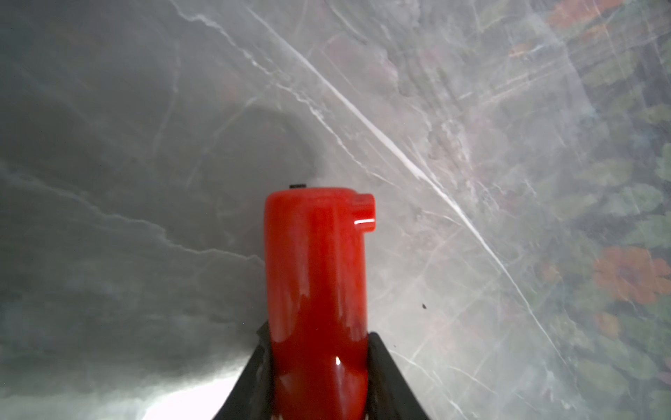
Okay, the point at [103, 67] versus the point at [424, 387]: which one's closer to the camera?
The point at [103, 67].
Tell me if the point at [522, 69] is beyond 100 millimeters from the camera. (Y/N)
Y.
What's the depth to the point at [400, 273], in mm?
138 millimeters.
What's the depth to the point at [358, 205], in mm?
73 millimeters.
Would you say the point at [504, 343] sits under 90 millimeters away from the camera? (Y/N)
N.
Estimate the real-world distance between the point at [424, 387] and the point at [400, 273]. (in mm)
70 millimeters.
